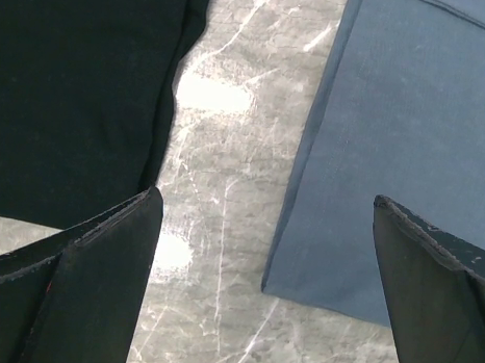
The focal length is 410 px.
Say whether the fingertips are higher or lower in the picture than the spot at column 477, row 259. Higher.
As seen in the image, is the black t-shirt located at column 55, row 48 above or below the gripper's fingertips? Above.
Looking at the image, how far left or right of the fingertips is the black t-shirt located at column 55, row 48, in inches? 5.2 inches to the left.
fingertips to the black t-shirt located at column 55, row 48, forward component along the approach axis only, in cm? 12.1 centimeters.
